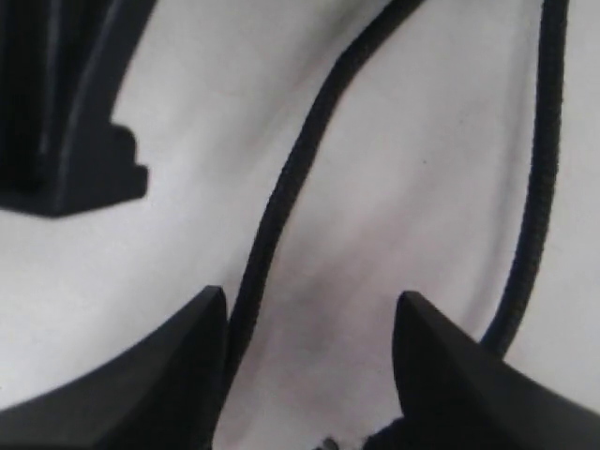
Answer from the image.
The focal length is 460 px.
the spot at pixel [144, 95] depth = 13.5 centimeters.
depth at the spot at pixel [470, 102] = 14.0 centimeters.
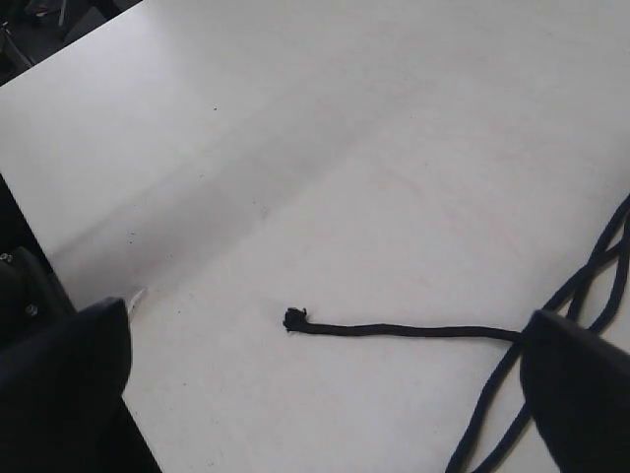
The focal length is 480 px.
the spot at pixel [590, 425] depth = 9.4 centimeters.
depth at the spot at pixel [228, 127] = 52.3 centimeters.
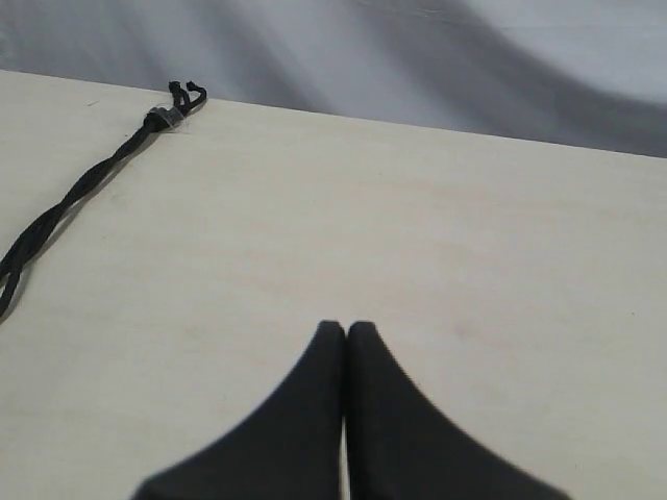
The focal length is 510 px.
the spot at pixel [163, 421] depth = 29.7 centimeters.
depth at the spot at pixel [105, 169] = 51.4 centimeters.
